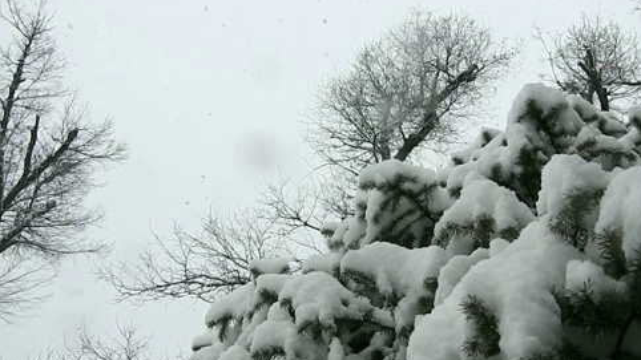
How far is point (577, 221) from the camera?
1354 millimetres

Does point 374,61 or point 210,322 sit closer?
point 210,322

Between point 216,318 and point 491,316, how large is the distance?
5.70 ft

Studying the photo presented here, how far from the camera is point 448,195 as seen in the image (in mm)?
2576

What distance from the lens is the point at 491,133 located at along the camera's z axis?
3385mm

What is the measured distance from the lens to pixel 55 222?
41.6 ft

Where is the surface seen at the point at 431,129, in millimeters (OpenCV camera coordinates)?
(2414, -1097, 12662)

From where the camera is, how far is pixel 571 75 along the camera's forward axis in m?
12.3

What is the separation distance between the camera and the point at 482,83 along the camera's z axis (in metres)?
14.0

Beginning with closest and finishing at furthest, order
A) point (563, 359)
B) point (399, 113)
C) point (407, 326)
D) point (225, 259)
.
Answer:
point (563, 359) → point (407, 326) → point (225, 259) → point (399, 113)

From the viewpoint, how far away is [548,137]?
8.31ft

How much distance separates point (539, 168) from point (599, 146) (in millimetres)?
250

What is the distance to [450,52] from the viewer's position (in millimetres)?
13851

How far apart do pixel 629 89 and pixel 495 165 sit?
34.4 ft

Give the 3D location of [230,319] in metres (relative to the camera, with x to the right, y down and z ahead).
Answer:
(-0.41, 0.64, 2.73)

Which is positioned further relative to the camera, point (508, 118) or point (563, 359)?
point (508, 118)

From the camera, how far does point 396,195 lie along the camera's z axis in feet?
8.13

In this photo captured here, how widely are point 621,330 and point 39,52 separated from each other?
48.5ft

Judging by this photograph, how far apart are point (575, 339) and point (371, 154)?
1104cm

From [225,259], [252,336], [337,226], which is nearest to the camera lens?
[252,336]

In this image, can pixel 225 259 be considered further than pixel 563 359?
Yes

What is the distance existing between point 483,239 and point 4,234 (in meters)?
12.4

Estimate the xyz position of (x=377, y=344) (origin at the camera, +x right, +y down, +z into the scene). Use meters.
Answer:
(0.21, 0.62, 2.21)
